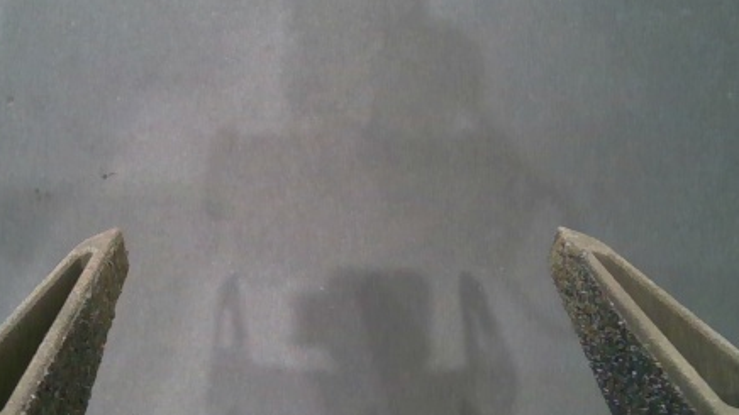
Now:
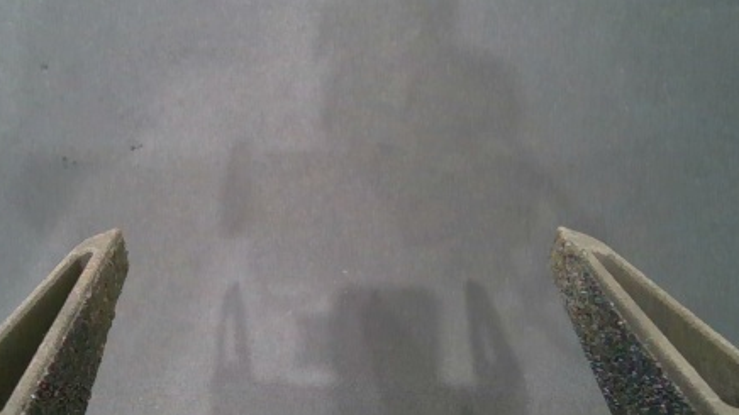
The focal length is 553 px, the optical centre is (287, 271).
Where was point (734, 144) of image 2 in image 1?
[692, 144]
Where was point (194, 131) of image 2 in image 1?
[164, 156]
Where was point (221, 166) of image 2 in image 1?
[193, 190]
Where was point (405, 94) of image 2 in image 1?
[371, 109]
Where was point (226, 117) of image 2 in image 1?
[195, 141]
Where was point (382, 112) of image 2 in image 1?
[349, 129]
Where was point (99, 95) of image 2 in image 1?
[67, 125]
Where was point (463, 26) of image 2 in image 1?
[424, 39]
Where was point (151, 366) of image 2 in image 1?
[138, 391]
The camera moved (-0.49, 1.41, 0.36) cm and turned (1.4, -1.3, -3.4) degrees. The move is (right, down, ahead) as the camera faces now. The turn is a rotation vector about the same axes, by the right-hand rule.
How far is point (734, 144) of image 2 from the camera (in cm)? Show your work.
In image 1: (692, 144)
Lens distortion: small
Corrected for the turn = (692, 144) rotated by (-1.4, 1.3, 3.4) degrees = (716, 181)
Parallax in y = 181 - 144 = 37 px
Pixels from centre = 181 - 271 = -90 px
Depth = (focal length * move down - pixels from centre * move ahead) / parallax = (553 * 1.41 - (-90) * 0.36) / 37 = (779.73 - (-32.4)) / 37 = 812.13 / 37 = 21.9 cm
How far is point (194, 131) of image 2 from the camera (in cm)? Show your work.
In image 1: (164, 156)
Lens distortion: small
Corrected for the turn = (164, 156) rotated by (-1.4, 1.3, 3.4) degrees = (184, 164)
Parallax in y = 164 - 131 = 33 px
Pixels from centre = 164 - 271 = -107 px
Depth = (focal length * move down - pixels from centre * move ahead) / parallax = (553 * 1.41 - (-107) * 0.36) / 33 = (779.73 - (-38.52)) / 33 = 818.25 / 33 = 24.8 cm
